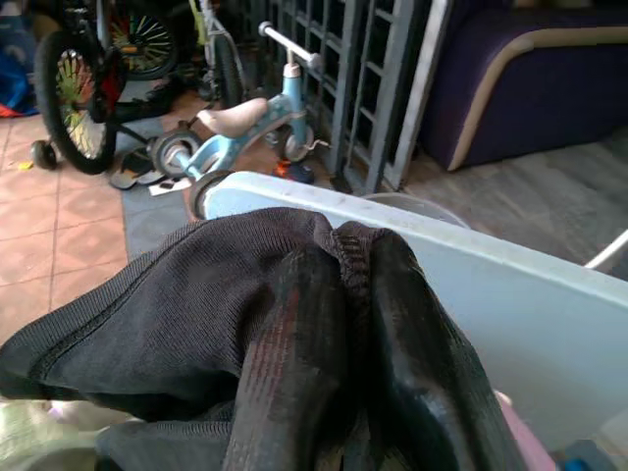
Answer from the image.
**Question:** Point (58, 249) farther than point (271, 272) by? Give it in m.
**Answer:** 0.983m behind.

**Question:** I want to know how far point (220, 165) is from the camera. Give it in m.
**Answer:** 1.163m or so.

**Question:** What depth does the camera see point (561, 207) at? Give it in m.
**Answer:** Approximately 1.254m.

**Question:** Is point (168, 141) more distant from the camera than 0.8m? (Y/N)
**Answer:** Y

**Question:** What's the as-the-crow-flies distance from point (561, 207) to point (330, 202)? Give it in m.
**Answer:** Roughly 1.216m.

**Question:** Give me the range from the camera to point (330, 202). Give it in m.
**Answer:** Maybe 0.313m.

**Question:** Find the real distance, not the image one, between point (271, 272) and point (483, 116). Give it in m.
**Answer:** approx 1.280m

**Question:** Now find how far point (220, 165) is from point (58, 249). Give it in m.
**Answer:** My estimate is 0.492m.

